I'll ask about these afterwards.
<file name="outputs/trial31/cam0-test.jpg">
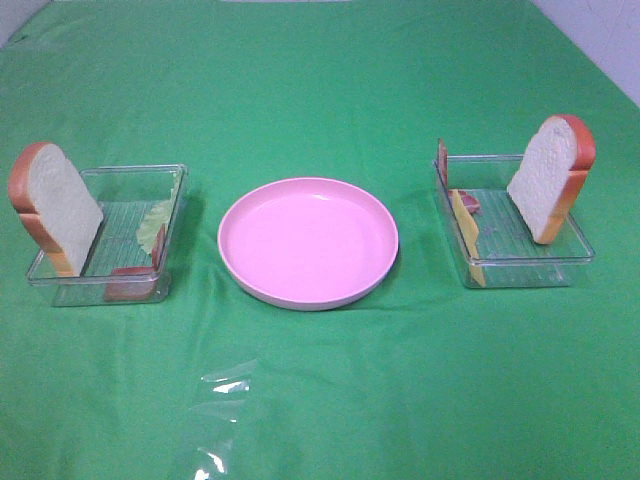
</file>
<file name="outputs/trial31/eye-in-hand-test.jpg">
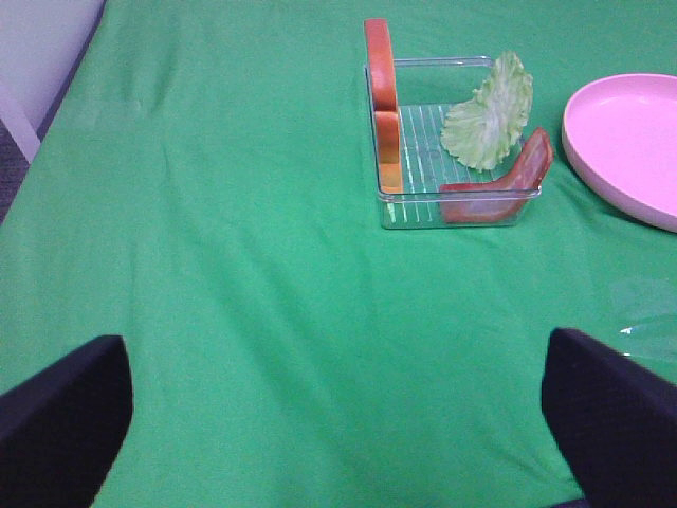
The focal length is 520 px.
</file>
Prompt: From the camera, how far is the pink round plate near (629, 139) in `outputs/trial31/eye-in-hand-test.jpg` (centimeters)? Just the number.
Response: 52.4

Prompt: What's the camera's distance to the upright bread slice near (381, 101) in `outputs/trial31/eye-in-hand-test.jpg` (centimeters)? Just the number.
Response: 41.3

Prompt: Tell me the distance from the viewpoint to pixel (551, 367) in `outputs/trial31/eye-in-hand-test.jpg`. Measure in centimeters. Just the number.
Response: 11.8

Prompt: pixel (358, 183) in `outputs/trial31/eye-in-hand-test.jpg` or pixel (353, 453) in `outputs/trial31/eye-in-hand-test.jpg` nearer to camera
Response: pixel (353, 453) in `outputs/trial31/eye-in-hand-test.jpg`

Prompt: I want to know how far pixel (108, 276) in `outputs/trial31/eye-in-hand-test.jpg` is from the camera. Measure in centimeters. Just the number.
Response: 43.0

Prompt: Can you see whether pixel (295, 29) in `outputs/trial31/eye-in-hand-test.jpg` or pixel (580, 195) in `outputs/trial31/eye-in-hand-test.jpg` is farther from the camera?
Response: pixel (295, 29) in `outputs/trial31/eye-in-hand-test.jpg`

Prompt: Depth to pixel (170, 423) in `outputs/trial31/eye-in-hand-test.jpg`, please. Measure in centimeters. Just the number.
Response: 35.5

